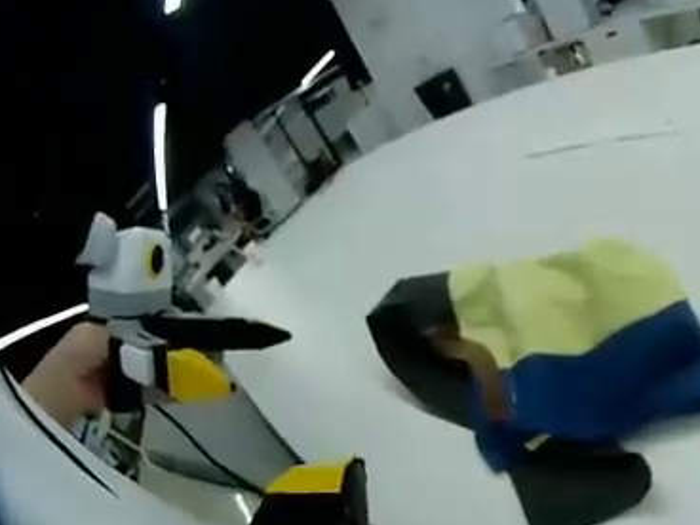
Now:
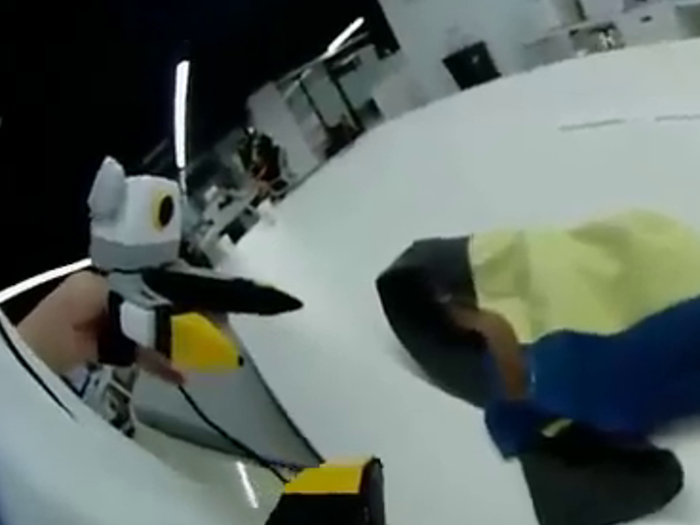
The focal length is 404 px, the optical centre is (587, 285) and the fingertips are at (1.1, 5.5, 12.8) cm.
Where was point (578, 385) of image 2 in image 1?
[554, 402]
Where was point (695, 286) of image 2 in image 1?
[653, 304]
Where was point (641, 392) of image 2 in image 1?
[610, 404]
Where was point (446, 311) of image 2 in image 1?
[432, 342]
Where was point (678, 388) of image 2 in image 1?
[642, 398]
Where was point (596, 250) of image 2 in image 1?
[562, 278]
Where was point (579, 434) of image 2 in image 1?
[558, 446]
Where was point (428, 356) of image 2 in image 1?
[419, 385]
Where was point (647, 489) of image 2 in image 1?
[622, 490]
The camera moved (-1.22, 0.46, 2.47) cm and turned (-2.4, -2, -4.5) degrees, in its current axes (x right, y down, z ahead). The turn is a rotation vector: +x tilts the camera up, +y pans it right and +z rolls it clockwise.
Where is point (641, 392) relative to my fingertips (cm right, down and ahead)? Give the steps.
Same point in image 1: (610, 404)
Lens distortion: small
With the camera's turn undone = (610, 404) rotated by (2.4, 2, 4.5) degrees = (615, 388)
Shift in x = 615 - 641 = -26 px
Pixels from centre = 615 - 587 = 28 px
Depth = (focal length * move right - pixels from centre * move ahead) / shift = (404 * (-1.22) - 28 * 2.47) / (-26) = (-492.88 - 69.16) / (-26) = -562.04 / (-26) = 21.6 cm
Right of the camera: about 3.0 cm
Down from the camera: about 5.9 cm
From the fingertips = (right, down, depth) - fingertips = (3.0, 5.9, 21.6) - (1.1, 5.5, 12.8) = (1.9, 0.4, 8.8) cm
If I closed now, would that point be between the fingertips? no
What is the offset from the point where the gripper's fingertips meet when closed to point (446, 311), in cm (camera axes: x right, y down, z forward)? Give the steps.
Same point in image 1: (432, 342)
Lens distortion: small
With the camera's turn undone = (432, 342) rotated by (2.4, 2, 4.5) degrees = (445, 313)
Shift in y = 313 - 311 = 2 px, too small to triangulate
Depth by eye: about 31.2 cm
Right of the camera: about -11.4 cm
Down from the camera: about 2.0 cm
From the fingertips = (right, down, depth) - fingertips = (-11.4, 2.0, 31.2) - (1.1, 5.5, 12.8) = (-12.5, -3.5, 18.4) cm
If I closed now, would that point be between the fingertips? no
